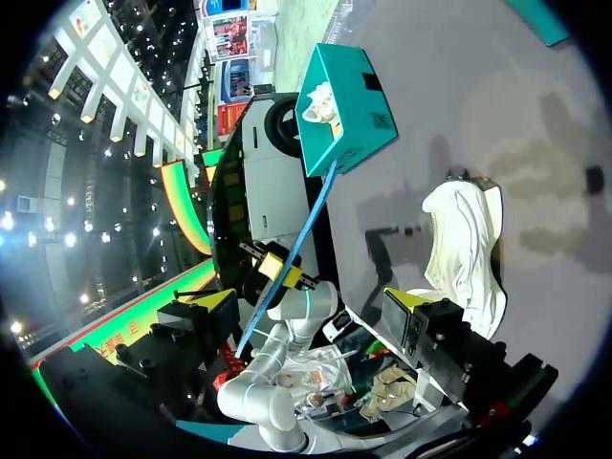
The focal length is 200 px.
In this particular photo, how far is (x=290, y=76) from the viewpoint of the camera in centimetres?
386.2

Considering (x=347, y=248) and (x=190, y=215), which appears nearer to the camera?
(x=347, y=248)

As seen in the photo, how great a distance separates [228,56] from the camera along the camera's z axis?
16.705ft

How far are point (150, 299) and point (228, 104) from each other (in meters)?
6.942

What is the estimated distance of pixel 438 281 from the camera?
24.0 centimetres

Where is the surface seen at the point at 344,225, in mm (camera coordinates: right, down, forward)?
(141, 21, 836)

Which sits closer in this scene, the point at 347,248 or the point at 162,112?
the point at 347,248

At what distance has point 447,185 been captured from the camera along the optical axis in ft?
0.710

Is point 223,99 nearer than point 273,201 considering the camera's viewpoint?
No

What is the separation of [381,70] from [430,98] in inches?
7.31

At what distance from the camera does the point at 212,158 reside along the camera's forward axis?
6.095m

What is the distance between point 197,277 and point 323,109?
709.6cm

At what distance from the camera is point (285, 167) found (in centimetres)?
269.5

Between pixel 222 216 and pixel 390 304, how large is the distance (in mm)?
2790

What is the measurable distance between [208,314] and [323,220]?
2.735 meters

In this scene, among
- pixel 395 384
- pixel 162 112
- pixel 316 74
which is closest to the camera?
pixel 316 74

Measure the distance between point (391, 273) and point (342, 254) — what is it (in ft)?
1.300

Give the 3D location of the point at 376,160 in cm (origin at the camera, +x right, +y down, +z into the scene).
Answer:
(17.9, -16.3, 51.6)

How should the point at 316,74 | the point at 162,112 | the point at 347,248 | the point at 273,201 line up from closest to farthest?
the point at 316,74 < the point at 347,248 < the point at 273,201 < the point at 162,112

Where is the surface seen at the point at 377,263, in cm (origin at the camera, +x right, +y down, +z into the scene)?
(21.1, 13.7, 61.0)

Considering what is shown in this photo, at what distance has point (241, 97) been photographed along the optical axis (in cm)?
592.5

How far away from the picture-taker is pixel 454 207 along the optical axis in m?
0.197

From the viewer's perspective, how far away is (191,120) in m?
6.124
